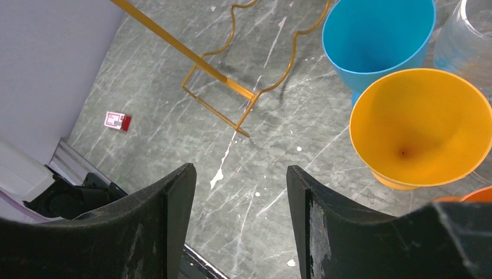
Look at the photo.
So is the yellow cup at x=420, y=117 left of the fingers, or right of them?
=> right
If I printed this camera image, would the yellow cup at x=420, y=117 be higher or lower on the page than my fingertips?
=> higher
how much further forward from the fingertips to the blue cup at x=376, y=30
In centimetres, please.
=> 16.0 centimetres
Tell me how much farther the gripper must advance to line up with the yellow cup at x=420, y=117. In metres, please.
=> 0.075 metres
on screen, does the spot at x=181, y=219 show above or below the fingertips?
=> below
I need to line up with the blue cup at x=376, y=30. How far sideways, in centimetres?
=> right by 13.0 centimetres
